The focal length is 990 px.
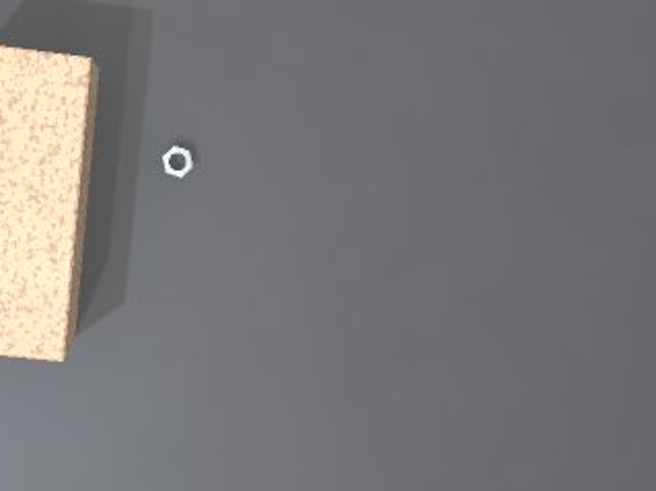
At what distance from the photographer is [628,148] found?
37.9 centimetres

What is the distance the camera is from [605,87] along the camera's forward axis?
37.5cm

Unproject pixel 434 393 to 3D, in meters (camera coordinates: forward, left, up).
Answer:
(0.376, -0.040, -0.056)

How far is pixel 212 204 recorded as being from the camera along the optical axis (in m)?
0.355

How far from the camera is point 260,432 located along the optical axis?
14.43 inches

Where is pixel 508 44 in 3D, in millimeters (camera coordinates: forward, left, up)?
(368, -63, 70)

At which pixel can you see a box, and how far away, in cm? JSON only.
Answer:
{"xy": [17, 200], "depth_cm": 30.2}

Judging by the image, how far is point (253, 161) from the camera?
35.6 cm

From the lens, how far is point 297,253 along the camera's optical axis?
0.362m

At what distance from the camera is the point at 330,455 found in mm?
372

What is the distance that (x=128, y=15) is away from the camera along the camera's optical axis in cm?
34.5

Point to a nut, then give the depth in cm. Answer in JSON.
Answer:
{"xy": [188, 163], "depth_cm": 34.8}
